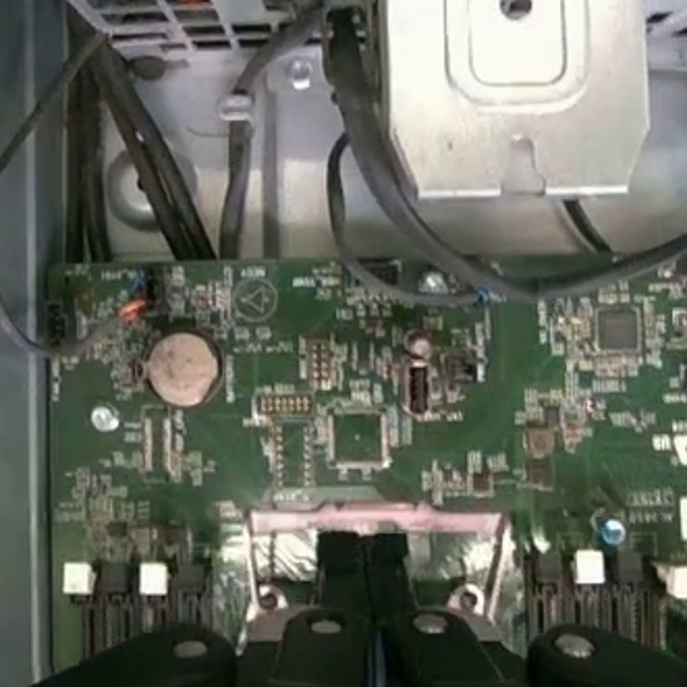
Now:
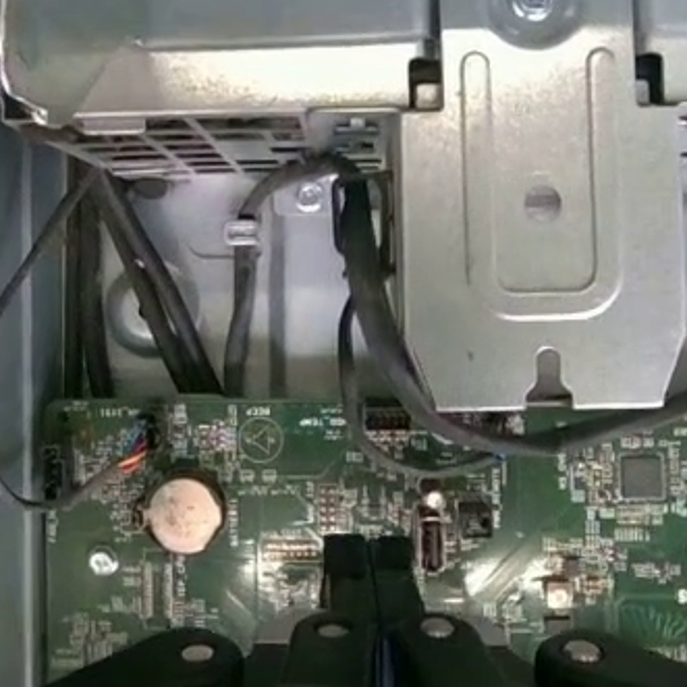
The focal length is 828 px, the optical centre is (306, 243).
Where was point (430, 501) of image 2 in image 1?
[417, 348]
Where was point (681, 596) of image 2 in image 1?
[656, 443]
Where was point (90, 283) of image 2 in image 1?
[90, 161]
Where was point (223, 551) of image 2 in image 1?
[219, 405]
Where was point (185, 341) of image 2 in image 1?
[182, 212]
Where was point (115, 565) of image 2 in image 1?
[116, 421]
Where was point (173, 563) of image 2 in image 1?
[171, 418]
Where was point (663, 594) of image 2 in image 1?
[639, 441]
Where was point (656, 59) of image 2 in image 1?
out of view
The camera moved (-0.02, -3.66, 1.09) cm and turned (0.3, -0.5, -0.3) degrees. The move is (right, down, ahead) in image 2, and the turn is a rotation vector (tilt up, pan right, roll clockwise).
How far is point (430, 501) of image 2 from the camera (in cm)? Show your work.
Same point in image 1: (417, 348)
Lens distortion: small
With the camera's turn undone = (417, 348) rotated by (-0.3, 0.5, 0.3) degrees = (424, 353)
Disparity in y = 353 - 501 = -148 px
Pixels from centre = 353 - 243 = 110 px
Depth = (focal length * move down - pixels from centre * move ahead) / disparity = (828 * (-3.66) - 110 * 1.09) / (-148) = (-3030.48 - 119.9) / (-148) = -3150.38 / (-148) = 21.3 cm
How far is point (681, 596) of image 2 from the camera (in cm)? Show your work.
Same point in image 1: (656, 443)
Lens distortion: small
With the camera's turn undone = (656, 443) rotated by (-0.3, 0.5, 0.3) degrees = (664, 450)
Disparity in y = 450 - 596 = -146 px
Pixels from centre = 450 - 243 = 207 px
Depth = (focal length * move down - pixels from centre * move ahead) / disparity = (828 * (-3.66) - 207 * 1.09) / (-146) = (-3030.48 - 225.63) / (-146) = -3256.11 / (-146) = 22.3 cm
